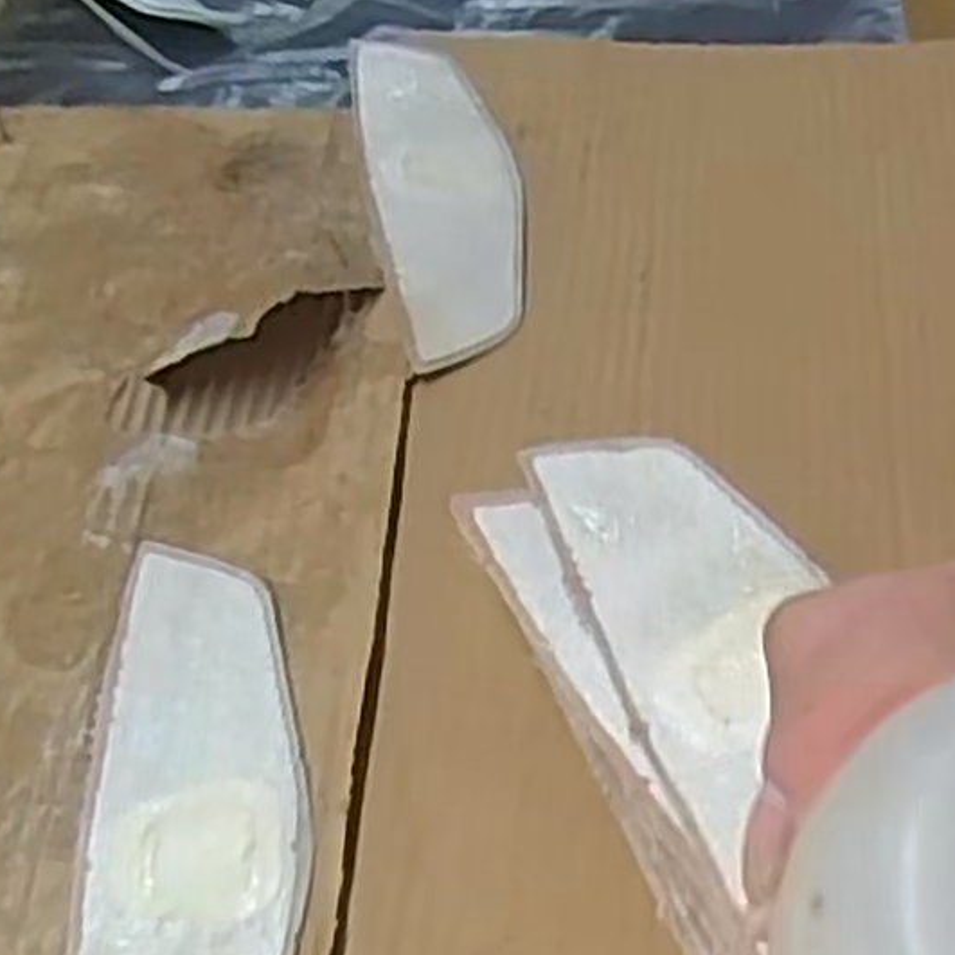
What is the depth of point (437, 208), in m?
0.470
